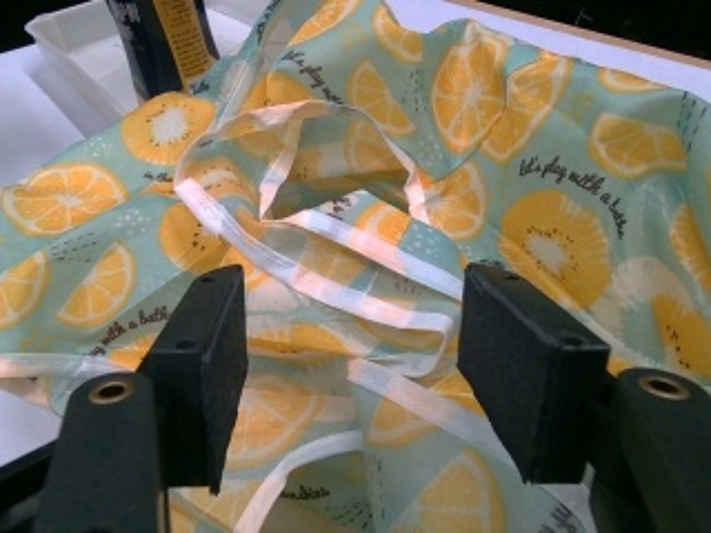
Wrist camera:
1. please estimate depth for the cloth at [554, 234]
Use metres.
0.173
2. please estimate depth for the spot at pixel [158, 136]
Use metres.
0.224
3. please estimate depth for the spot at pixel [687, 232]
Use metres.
0.145
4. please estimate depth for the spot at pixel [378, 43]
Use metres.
0.193
